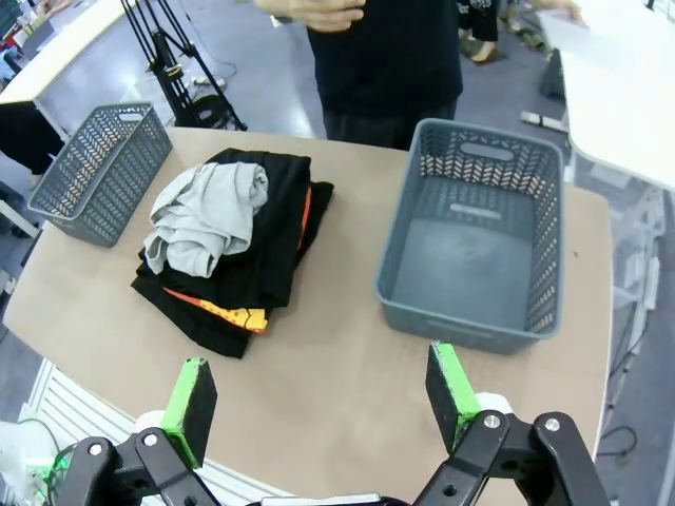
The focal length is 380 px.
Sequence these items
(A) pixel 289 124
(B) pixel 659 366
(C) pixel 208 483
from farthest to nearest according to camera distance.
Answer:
(A) pixel 289 124 → (B) pixel 659 366 → (C) pixel 208 483

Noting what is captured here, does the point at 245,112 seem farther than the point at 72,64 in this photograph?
Yes

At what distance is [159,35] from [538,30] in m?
2.539

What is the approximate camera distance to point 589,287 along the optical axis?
51.4cm

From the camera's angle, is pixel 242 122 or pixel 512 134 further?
pixel 242 122

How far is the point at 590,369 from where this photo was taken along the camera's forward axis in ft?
1.508

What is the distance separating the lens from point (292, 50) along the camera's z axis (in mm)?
2404

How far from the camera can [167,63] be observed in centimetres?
136.4

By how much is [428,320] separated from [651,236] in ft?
5.350

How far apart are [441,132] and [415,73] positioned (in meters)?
0.243

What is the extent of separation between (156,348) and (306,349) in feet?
0.838

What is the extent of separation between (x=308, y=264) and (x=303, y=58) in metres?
2.218

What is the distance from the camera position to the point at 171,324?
59.2cm

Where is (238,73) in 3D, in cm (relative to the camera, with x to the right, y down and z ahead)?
(-66.6, -129.5, 235.9)

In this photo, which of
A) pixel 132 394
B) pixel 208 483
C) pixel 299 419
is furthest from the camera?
pixel 208 483

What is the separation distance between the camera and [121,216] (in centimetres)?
68.7

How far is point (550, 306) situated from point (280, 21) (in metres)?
2.946

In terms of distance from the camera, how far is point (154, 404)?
533mm

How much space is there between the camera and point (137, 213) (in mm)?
716

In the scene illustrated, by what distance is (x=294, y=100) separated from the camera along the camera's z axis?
2118 millimetres

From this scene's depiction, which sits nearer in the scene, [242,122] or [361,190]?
[361,190]

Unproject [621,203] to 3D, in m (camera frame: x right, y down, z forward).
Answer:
(1.428, -0.291, 1.528)

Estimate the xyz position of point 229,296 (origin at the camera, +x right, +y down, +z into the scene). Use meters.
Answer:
(-0.142, 0.046, 0.497)
